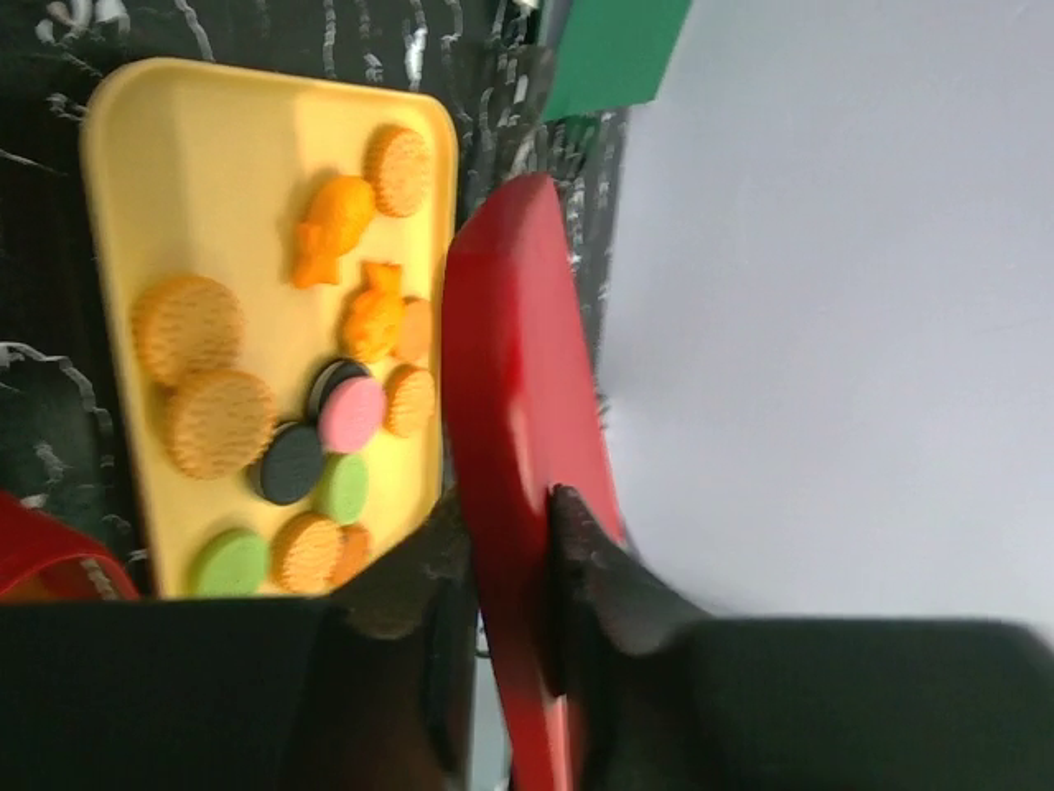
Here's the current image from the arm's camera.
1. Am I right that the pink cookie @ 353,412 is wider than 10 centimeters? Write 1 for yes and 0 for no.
0
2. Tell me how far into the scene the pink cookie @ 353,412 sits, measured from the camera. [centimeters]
36.1 centimeters
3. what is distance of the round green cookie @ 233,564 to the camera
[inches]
12.6 inches
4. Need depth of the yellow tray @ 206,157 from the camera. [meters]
0.258 meters
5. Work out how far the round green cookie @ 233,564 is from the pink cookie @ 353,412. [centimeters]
9.9 centimeters
